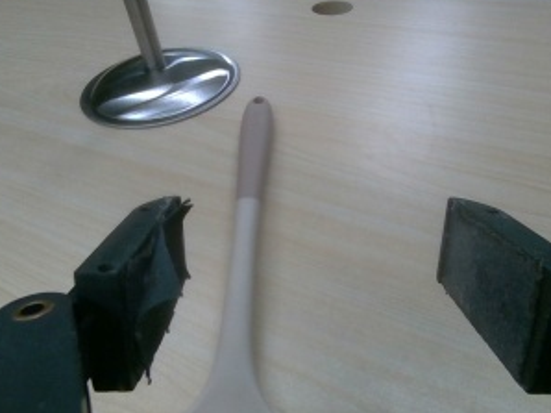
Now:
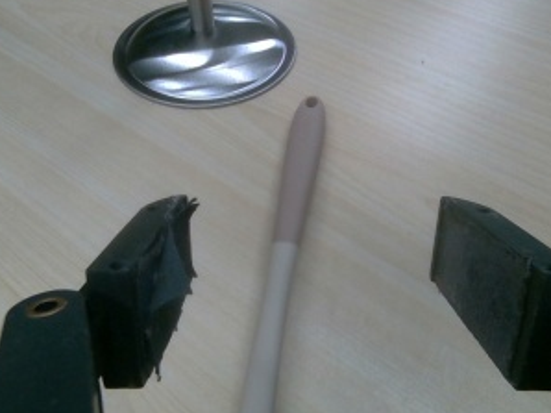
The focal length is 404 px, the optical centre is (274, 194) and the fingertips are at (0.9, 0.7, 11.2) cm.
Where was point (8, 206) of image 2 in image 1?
out of view
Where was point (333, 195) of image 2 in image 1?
[289, 168]
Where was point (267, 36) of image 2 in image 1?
[213, 67]
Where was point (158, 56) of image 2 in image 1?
[120, 96]
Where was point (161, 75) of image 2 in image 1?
[125, 108]
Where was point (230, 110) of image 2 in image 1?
[187, 122]
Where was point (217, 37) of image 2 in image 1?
[169, 72]
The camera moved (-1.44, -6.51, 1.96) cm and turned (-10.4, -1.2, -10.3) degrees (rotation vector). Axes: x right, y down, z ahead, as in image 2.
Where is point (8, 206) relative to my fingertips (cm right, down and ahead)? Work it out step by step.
Same point in image 1: out of view, so can't triangulate
Depth ≈ 24.4 cm
Right of the camera ≈ -16.3 cm
Down from the camera ≈ 0.8 cm
Offset = (right, down, depth) - fingertips = (-16.3, 0.8, 24.4) - (0.9, 0.7, 11.2) = (-17.2, 0.1, 13.2) cm
Is that point where the fingertips would close? no
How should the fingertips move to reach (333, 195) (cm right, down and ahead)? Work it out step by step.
Same point in image 1: (289, 168)
Lens distortion: small
Corrected for the turn = (289, 168) rotated by (10.4, 1.2, 10.3) degrees = (309, 97)
Disparity in y = 97 - 195 = -98 px
Pixels from centre = 97 - 194 = -97 px
Depth = (focal length * move down - pixels from centre * move ahead) / disparity = (404 * (-6.51) - (-97) * 1.96) / (-98) = (-2630.04 - (-190.12)) / (-98) = -2439.92 / (-98) = 24.9 cm
Right of the camera = (x - centre x) * depth / focal length = (333 - 274) * 24.9 / 404 = 3.6 cm
Down from the camera = (y - centre y) * depth / focal length = (195 - 194) * 24.9 / 404 = 0.1 cm
Offset = (right, down, depth) - fingertips = (3.6, 0.1, 24.9) - (0.9, 0.7, 11.2) = (2.7, -0.6, 13.7) cm
Is that point where the fingertips would close? no
